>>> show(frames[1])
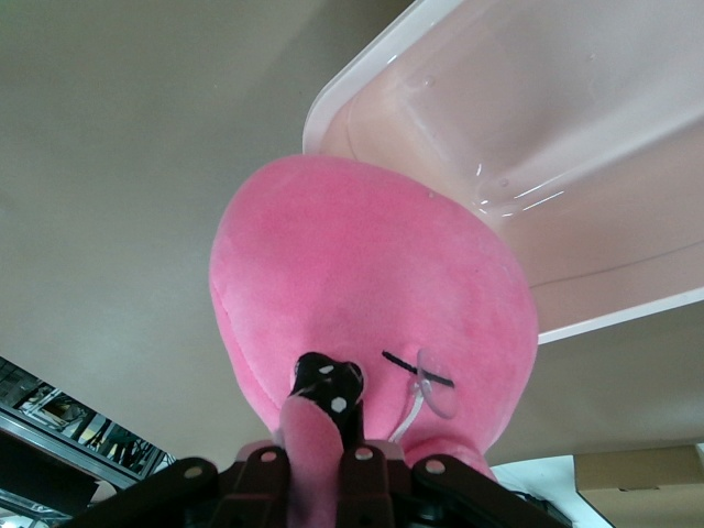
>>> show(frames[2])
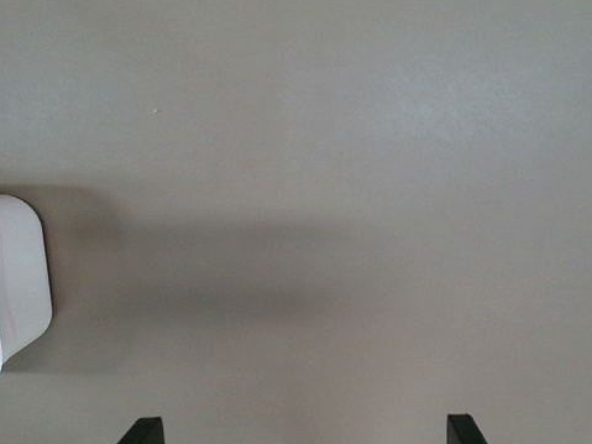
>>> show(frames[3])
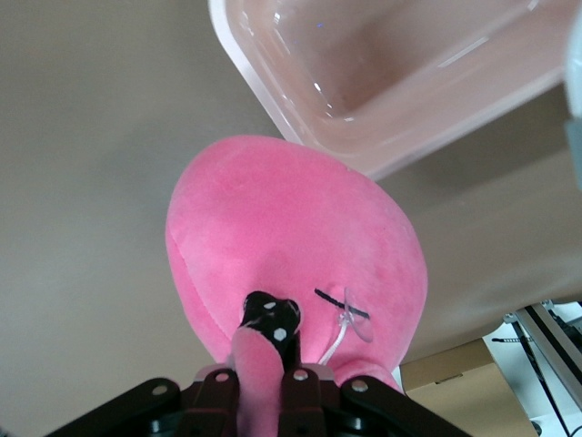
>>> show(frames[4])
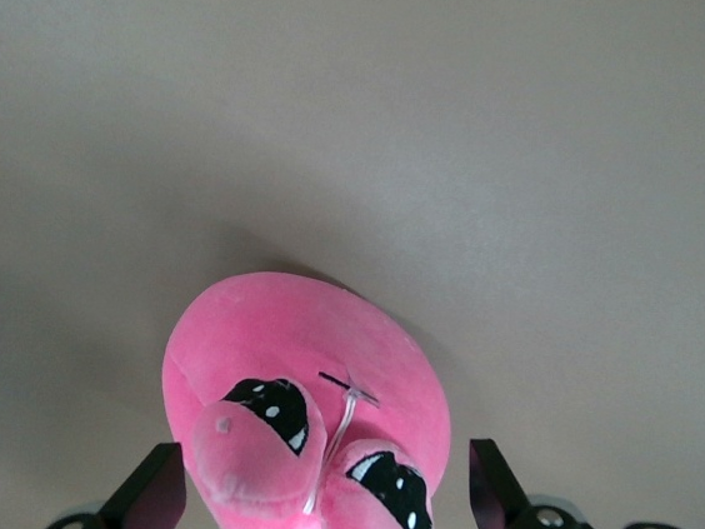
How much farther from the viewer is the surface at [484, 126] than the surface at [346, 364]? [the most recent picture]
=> I'd say 3.7 inches.
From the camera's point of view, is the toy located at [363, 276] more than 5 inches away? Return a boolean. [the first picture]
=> true
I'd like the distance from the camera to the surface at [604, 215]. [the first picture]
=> 14.4 inches.
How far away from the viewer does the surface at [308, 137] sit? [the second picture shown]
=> 22.9 inches from the camera.
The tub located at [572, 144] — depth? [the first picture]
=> I'd estimate 13.6 inches.
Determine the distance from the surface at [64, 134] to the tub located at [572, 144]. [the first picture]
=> They're about 20.6 inches apart.
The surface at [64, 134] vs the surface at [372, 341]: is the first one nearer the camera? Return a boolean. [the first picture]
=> false
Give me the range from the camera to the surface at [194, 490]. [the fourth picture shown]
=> The surface at [194, 490] sits about 14.6 inches away.
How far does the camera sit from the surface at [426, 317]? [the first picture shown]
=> The camera is 7.5 inches from the surface at [426, 317].
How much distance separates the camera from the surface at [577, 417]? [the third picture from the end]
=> The depth is 23.0 inches.
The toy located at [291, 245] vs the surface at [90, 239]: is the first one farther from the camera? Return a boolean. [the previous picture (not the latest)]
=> false
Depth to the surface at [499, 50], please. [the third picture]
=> Around 15.8 inches.
